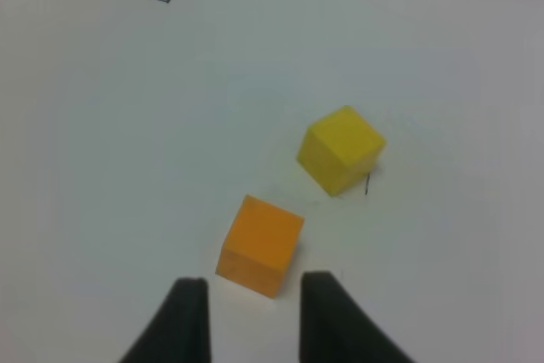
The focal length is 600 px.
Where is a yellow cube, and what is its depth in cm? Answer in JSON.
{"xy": [339, 149], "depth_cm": 41.0}
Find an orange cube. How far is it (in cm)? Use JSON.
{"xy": [261, 242], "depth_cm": 36.1}
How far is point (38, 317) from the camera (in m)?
0.35
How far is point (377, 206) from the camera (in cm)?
43.6
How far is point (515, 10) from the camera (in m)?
0.60
